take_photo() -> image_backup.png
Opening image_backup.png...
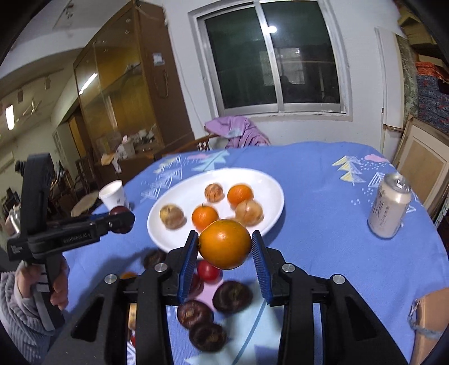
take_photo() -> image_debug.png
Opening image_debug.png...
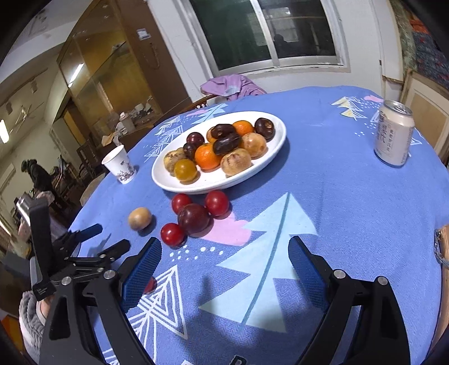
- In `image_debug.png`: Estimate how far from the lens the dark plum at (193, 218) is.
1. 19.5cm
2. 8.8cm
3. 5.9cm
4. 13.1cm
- 1
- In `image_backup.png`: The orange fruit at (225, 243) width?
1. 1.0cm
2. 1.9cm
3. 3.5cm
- 3
